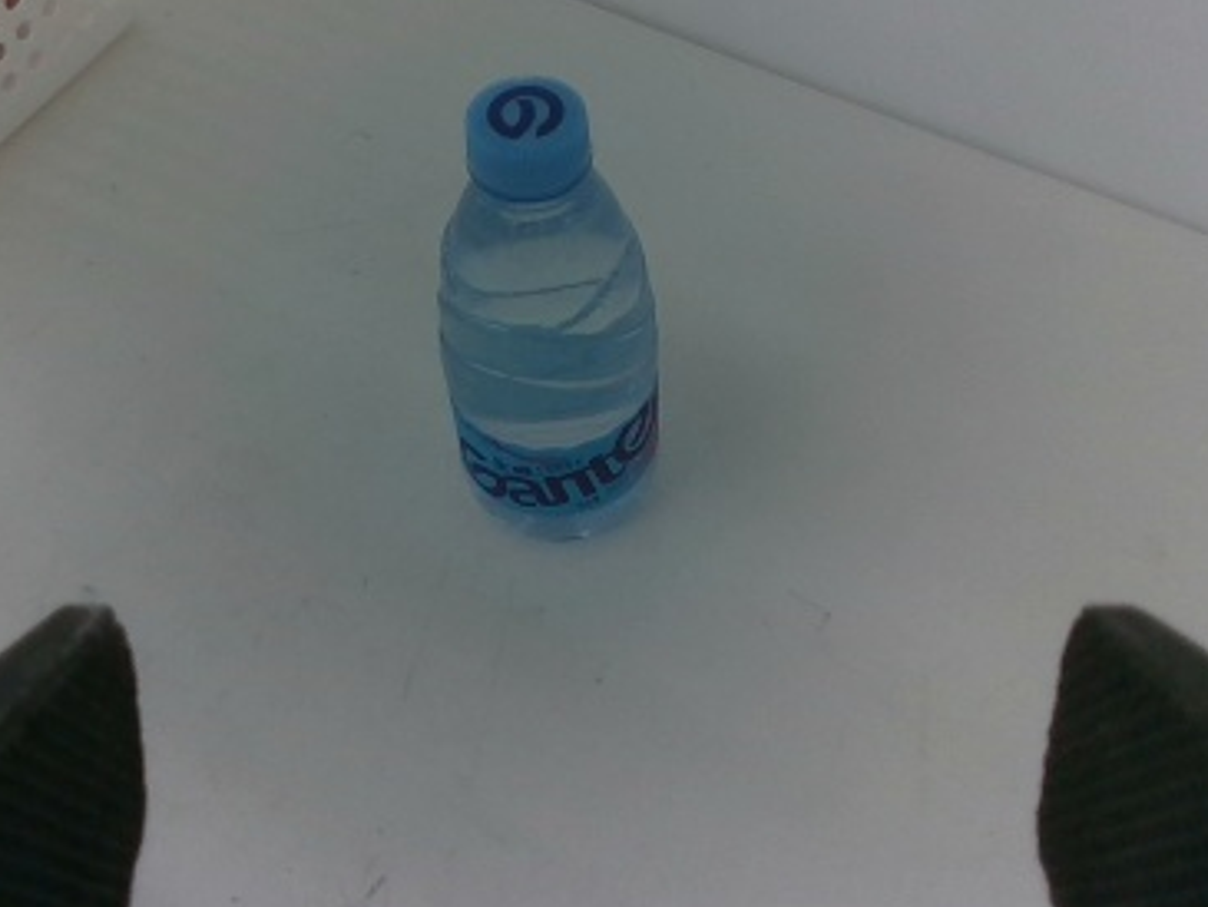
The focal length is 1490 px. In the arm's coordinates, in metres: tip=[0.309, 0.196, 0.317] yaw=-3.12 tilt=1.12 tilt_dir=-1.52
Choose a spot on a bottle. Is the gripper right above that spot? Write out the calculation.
Bottle: pixel (554, 355)
Where the gripper would land: below the image
Gap right in the image ≈ -0.006 m
Gap up in the image ≈ 0.219 m
Image right, in the arm's axes = (cos(yaw), sin(yaw)) = (cos(-3.12), sin(-3.12)) = (-1.000, -0.022)
Image up, in the arm's axes = (-sin(yaw), cos(yaw)) = (0.022, -1.000)
Move = gap right × image right + gap up × image up = -0.006 × (-1.000, -0.022) + 0.219 × (0.022, -1.000) = (0.011, -0.219) m
Target = tip + move = (0.309, 0.196) + (0.011, -0.219) = (0.320, -0.023) m
Length of the move = √(0.011² + (-0.219)²) = 0.219 m
Lined up (within 0.02 m)? 0.219 ≥ 0.02, so no
